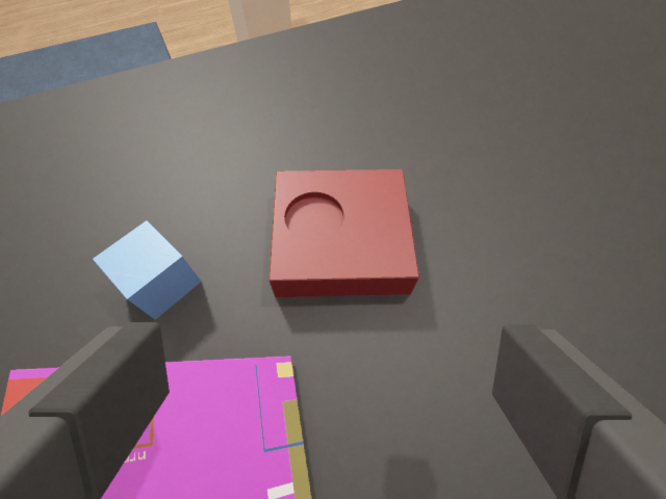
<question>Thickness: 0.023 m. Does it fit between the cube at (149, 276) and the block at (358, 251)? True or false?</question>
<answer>true</answer>
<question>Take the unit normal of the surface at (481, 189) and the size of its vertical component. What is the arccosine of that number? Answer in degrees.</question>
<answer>0</answer>
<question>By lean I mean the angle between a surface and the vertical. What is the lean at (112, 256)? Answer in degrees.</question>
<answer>90</answer>
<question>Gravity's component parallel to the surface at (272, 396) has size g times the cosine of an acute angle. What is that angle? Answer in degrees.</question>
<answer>56</answer>
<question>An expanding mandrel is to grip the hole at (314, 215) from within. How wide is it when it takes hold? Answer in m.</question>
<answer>0.032</answer>
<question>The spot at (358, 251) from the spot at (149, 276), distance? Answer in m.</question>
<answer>0.102</answer>
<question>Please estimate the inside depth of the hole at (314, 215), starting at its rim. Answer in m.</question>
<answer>0.005</answer>
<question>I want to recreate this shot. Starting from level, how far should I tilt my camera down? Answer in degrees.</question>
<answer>61</answer>
